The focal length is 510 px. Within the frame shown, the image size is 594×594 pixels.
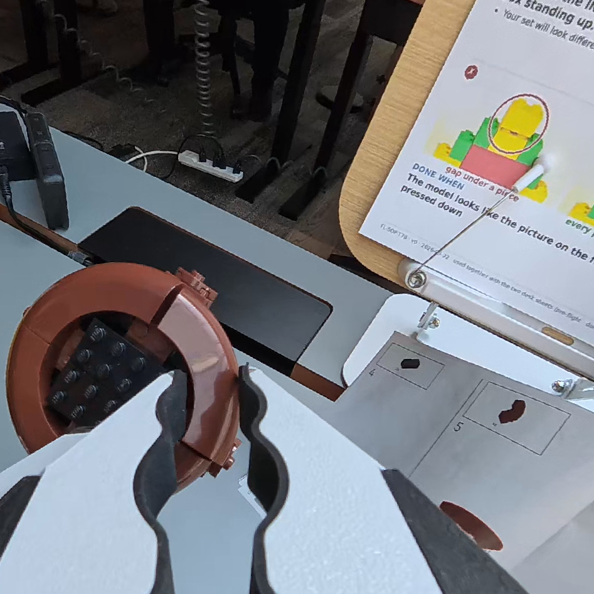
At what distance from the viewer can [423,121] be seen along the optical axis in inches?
14.26

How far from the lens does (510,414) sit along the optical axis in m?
0.305

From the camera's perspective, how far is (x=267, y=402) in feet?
0.374

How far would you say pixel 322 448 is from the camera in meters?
0.098

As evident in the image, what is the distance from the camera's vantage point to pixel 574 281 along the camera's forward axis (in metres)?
0.347

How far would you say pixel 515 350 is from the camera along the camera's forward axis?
21.69 inches

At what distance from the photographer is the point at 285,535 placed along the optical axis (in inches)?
2.96
